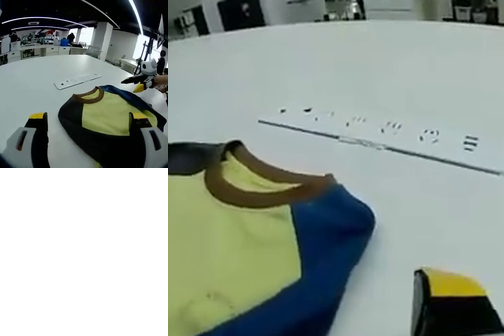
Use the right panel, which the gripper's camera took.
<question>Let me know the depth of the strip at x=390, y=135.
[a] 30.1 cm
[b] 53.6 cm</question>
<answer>a</answer>
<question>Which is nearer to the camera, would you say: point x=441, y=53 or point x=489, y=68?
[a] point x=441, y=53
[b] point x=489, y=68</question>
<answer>b</answer>
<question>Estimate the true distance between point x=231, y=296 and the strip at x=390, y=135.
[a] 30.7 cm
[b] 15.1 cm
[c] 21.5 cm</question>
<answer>c</answer>
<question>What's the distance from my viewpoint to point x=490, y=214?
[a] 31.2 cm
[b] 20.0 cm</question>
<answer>b</answer>
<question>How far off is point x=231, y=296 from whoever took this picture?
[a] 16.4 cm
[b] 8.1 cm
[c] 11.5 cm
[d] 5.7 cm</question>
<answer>a</answer>
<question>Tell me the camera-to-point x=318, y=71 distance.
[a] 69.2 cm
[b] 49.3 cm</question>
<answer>b</answer>
